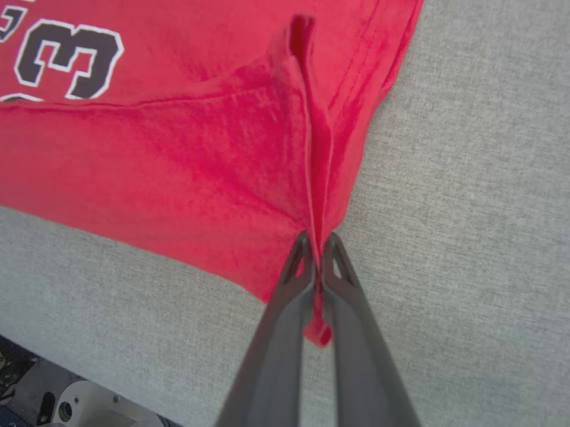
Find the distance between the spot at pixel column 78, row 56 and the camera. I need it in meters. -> Depth: 0.169 meters.
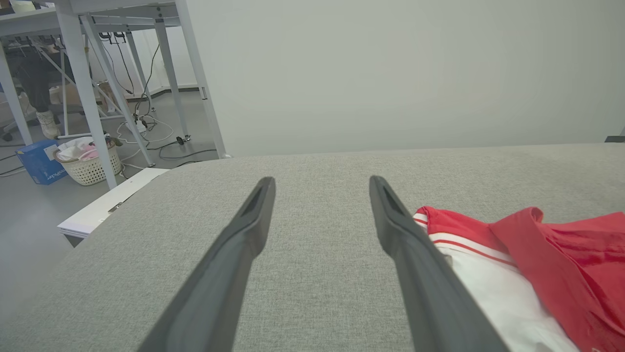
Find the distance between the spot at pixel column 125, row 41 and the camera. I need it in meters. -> Depth: 2.131 meters.
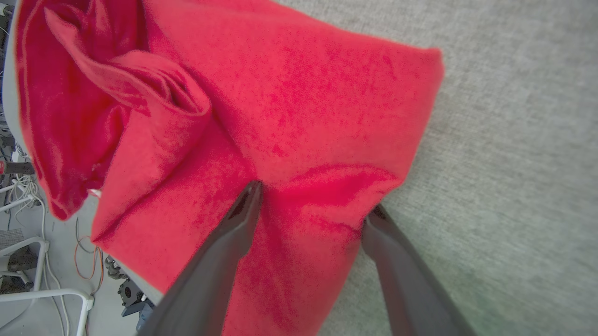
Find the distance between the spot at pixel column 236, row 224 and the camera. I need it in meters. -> Depth: 0.081 meters.
